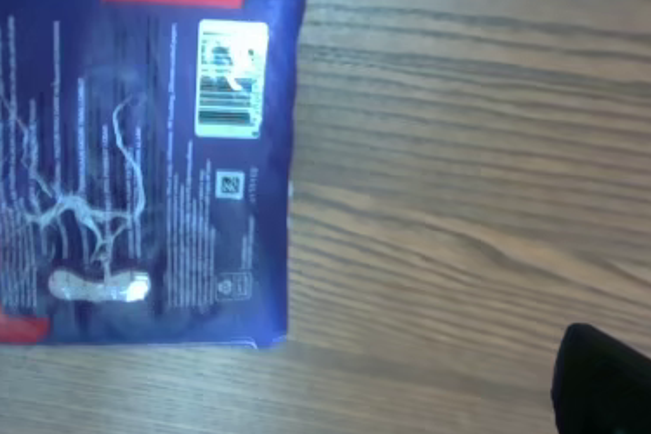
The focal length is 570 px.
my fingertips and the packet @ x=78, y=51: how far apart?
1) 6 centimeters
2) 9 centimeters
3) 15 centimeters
2)
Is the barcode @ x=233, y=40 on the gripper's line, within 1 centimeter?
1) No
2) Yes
1)
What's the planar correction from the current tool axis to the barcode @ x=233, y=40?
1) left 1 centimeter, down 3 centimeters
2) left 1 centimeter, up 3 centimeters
2)
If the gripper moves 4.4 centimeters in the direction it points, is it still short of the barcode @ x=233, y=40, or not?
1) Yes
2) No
1)
